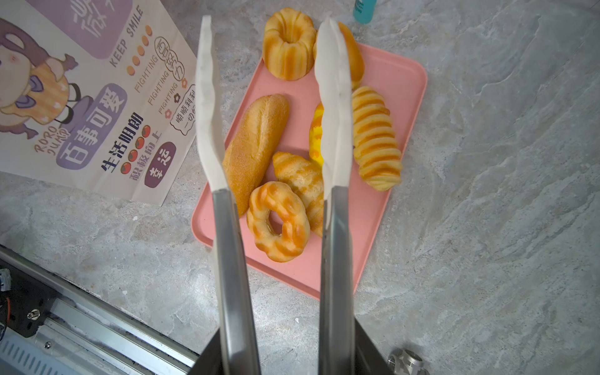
Question: Camera-to-spot at (498, 20) range?
Answer: It's about 352 millimetres away.

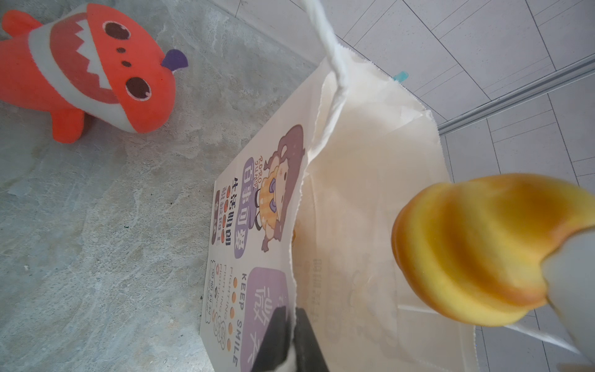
Question: Camera-to-spot at (470, 144) range?
Answer: It's about 768 millimetres away.

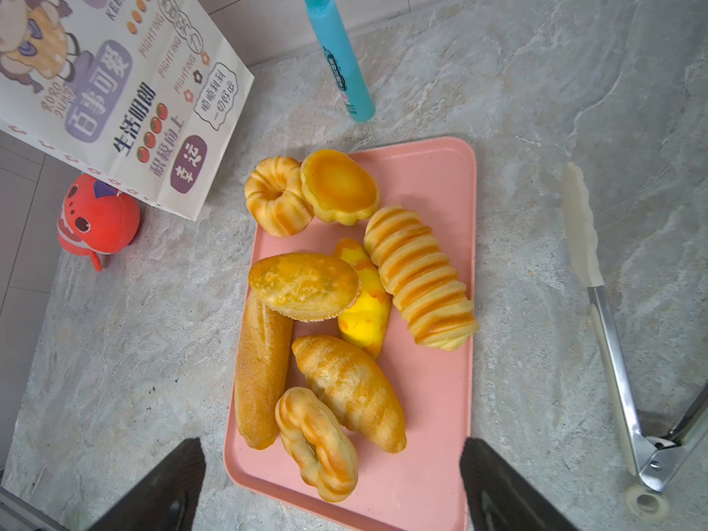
Question: Camera-to-spot at (258, 52) range?
Answer: It's about 515 millimetres away.

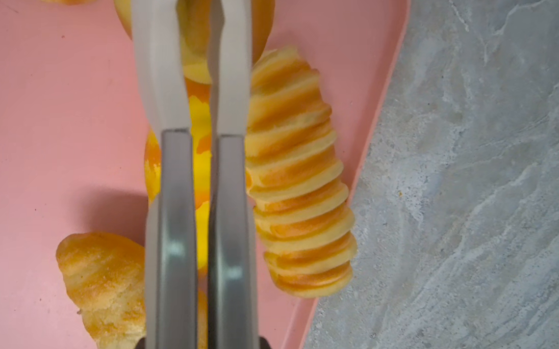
Question: Camera-to-spot at (548, 247) range?
Answer: It's about 349 millimetres away.

